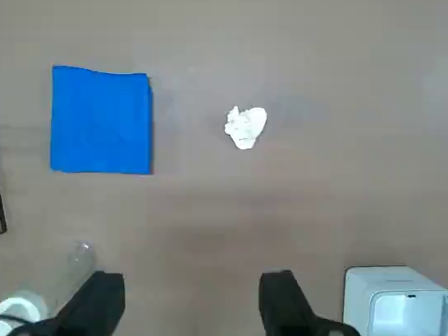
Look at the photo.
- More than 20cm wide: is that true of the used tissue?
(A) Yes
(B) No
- (B)
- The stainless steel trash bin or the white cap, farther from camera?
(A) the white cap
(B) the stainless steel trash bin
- (B)
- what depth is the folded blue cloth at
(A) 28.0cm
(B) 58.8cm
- (B)
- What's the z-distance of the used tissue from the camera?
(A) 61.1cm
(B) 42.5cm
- (A)
